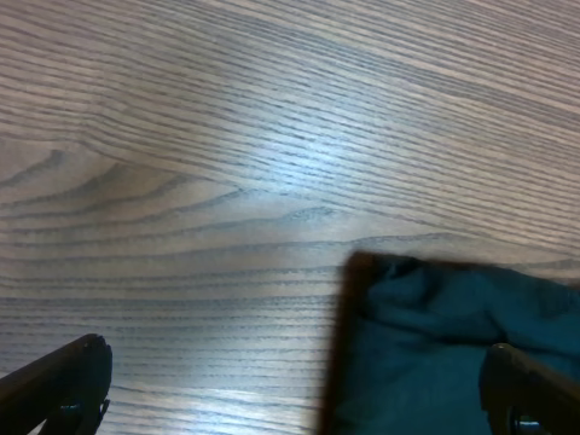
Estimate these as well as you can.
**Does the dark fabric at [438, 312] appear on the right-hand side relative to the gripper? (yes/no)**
yes

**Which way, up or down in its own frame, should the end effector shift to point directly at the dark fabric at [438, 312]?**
down

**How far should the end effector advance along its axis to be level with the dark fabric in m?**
0.11

